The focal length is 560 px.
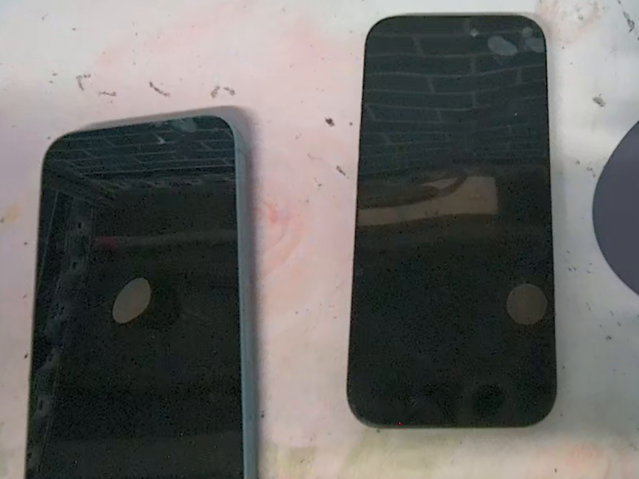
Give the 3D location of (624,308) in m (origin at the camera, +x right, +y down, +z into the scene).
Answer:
(0.109, 0.023, 0.182)

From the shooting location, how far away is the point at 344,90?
0.235 meters

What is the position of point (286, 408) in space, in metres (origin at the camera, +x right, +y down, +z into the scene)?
(-0.009, 0.055, 0.207)

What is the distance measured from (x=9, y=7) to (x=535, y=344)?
0.824ft

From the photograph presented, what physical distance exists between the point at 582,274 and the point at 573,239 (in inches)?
0.51

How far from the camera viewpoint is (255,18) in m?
0.254

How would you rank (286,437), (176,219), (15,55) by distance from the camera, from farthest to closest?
1. (15,55)
2. (176,219)
3. (286,437)

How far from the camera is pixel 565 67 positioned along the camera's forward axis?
8.38 inches

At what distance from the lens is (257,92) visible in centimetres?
24.4

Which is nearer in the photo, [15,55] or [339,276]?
[339,276]

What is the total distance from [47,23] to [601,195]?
236 mm

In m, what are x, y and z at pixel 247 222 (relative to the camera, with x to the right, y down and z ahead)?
(-0.023, -0.005, 0.227)

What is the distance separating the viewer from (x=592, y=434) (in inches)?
6.85

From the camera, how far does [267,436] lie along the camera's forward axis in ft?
0.677

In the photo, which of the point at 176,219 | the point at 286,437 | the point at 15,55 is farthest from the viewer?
the point at 15,55

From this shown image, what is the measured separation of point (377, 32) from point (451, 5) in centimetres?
3.6

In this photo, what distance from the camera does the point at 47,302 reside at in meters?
0.233

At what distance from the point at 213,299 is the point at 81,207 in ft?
0.197

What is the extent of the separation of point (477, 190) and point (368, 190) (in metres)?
0.041

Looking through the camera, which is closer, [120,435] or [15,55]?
[120,435]

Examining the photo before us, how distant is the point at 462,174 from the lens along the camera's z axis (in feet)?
0.669

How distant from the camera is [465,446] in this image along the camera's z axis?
0.607 ft

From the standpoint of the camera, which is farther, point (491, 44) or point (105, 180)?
point (105, 180)
